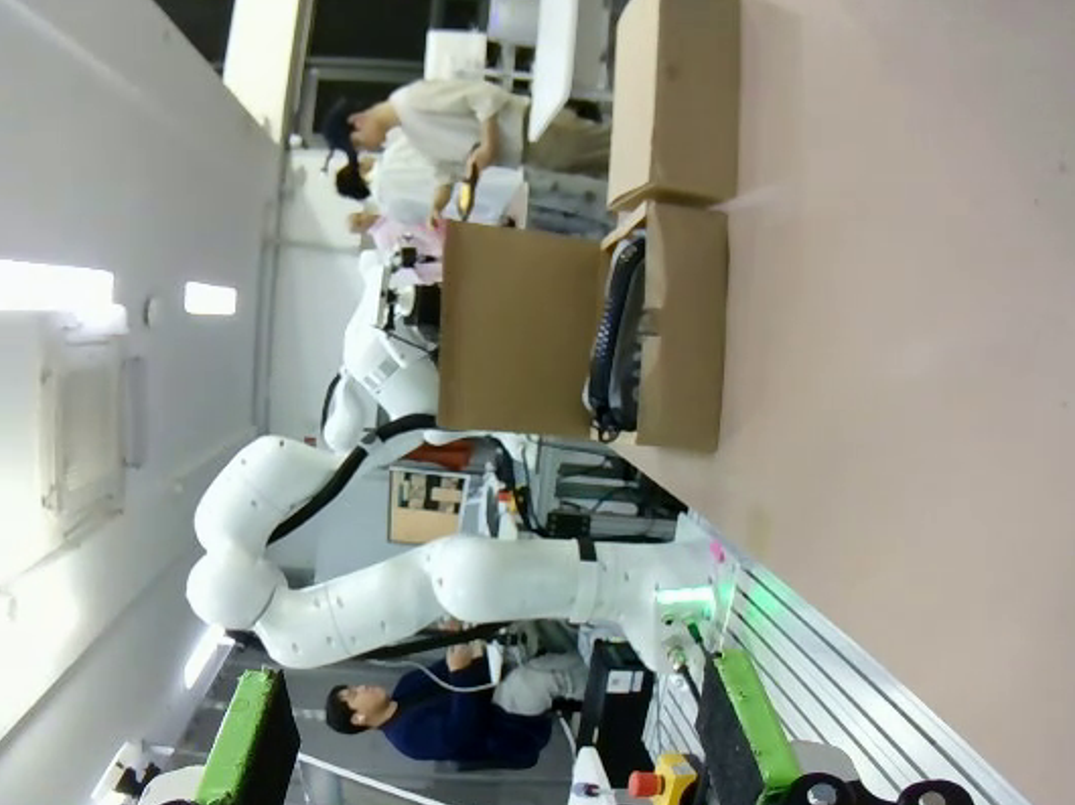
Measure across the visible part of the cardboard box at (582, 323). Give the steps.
Real size ≈ 25.2 cm
Endpoints: (577, 436), (587, 242)
Apparent size = sqrt((587 - 577)^2 + (436 - 242)^2) = 194 px
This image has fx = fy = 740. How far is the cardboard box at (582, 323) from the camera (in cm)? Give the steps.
Distance from the camera = focal length * real size / apparent size = 740 * 25.2 / 194 = 96.1 cm
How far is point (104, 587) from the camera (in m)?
3.25
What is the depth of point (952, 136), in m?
0.33
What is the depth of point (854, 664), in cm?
62.9
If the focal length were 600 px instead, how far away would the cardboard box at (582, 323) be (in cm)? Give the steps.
Distance from the camera = focal length * real size / apparent size = 600 * 25.2 / 194 = 77.9 cm
